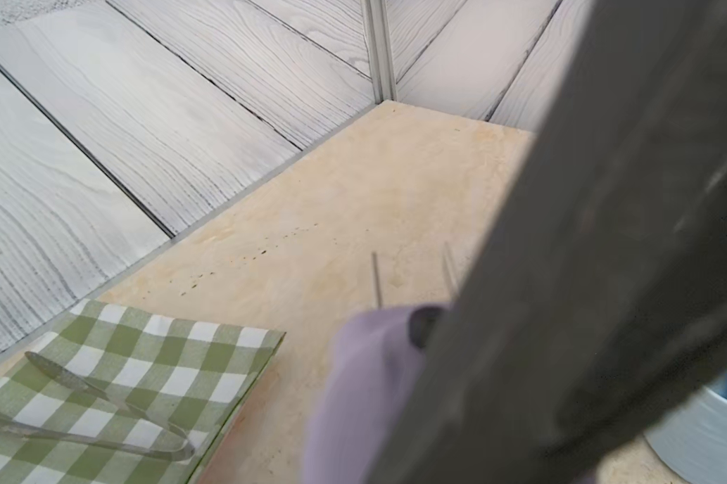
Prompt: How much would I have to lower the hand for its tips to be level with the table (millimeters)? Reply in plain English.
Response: The fingertips are 246 mm off the table.

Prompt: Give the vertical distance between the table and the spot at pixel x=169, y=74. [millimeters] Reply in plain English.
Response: Relative to the table, the height of the spot at pixel x=169, y=74 is 151 mm.

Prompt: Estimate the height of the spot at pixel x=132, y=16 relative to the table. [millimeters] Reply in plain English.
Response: The spot at pixel x=132, y=16 is 215 mm above the table.

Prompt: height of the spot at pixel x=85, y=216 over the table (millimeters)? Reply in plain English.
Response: Measured up from the table, the spot at pixel x=85, y=216 is at 62 mm.

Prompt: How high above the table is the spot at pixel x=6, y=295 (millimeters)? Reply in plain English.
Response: Relative to the table, the height of the spot at pixel x=6, y=295 is 34 mm.

